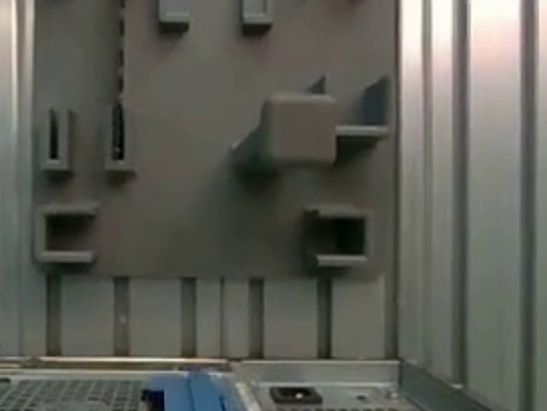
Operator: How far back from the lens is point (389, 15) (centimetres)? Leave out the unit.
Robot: 47.7
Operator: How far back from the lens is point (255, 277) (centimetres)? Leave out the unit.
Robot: 46.3
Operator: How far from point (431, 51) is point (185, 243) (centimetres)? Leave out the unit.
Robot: 18.3
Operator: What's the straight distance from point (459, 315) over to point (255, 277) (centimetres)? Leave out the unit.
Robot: 12.3
